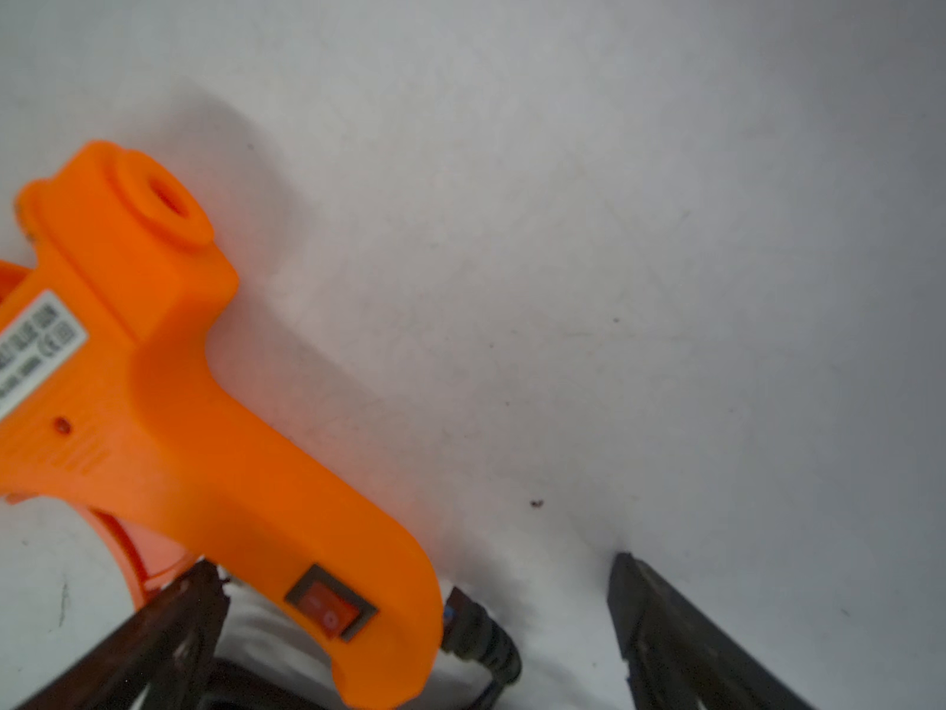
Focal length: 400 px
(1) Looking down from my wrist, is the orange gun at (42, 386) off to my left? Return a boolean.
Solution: True
